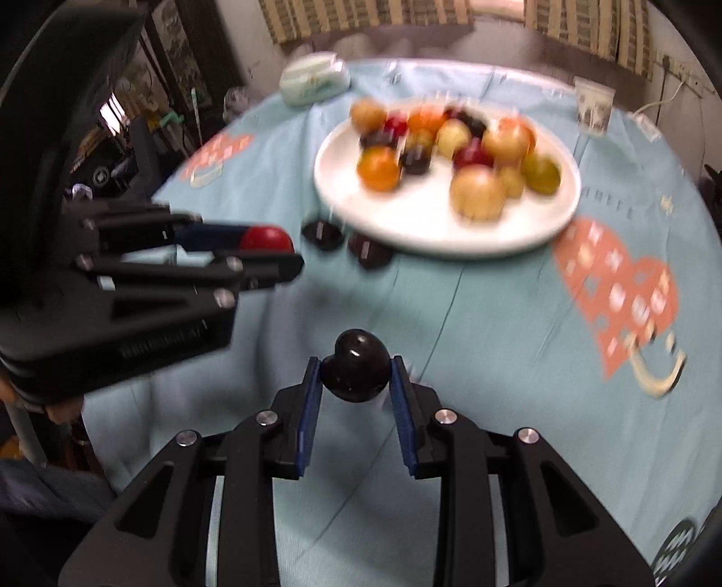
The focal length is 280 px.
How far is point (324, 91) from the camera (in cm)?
39.3
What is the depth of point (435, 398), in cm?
9.0
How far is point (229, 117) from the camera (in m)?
1.011
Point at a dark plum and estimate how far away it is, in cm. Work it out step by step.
Pixel: (355, 366)
Edge pixels: (338, 398), (377, 338)
Apparent span = sqrt((377 - 338)^2 + (398 - 338)^2) = 72 px
True span: about 3.0 cm
Depth = focal length * true span / apparent span = 280 * 3.0 / 72 = 11.7 cm
